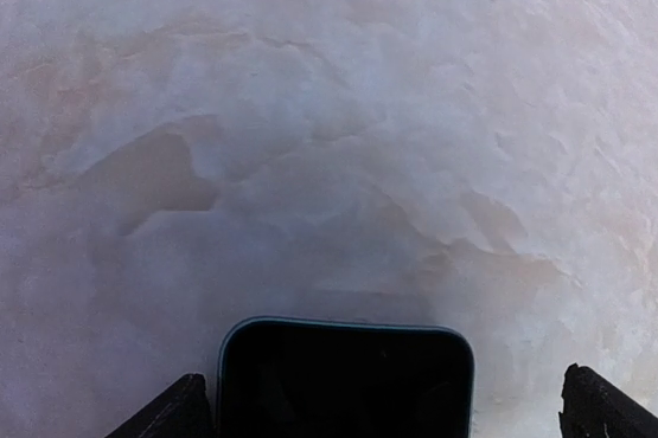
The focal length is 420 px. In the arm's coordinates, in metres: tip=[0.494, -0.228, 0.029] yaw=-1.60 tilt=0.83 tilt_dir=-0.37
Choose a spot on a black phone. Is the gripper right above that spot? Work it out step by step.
Black phone: at (323, 398)
Spot straight below the gripper: (375, 394)
Gap right in the image ≈ -0.014 m
Gap up in the image ≈ 0.000 m
Image right, in the arm's axes = (cos(yaw), sin(yaw)) = (cos(-1.60), sin(-1.60)) = (-0.029, -1.000)
Image up, in the arm's axes = (-sin(yaw), cos(yaw)) = (1.000, -0.029)
Move = gap right · image right + gap up · image up = -0.014 · (-0.029, -1.000) + 0.000 · (1.000, -0.029) = (0.000, 0.014) m
Target = tip + move = (0.494, -0.228) + (0.000, 0.014) = (0.494, -0.214) m
Distance to move = √(0.000² + 0.014²) = 0.014 m
Lined up (within 0.02 m)? 0.014 < 0.02, so yes
